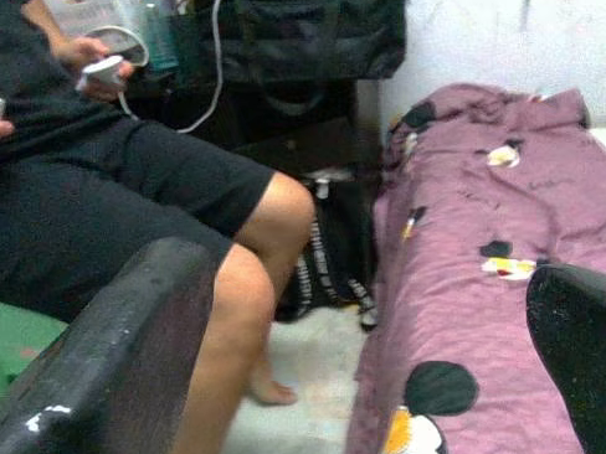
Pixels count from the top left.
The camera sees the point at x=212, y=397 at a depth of 64.4 cm.
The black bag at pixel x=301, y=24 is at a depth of 98.7 cm.
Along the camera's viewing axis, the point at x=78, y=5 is 125.8 cm out.
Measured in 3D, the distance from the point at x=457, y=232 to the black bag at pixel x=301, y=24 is 50.0 cm.
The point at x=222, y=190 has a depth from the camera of 79.4 cm.
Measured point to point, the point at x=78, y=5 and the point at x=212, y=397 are 105.2 cm apart.
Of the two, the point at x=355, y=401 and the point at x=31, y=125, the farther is the point at x=355, y=401.
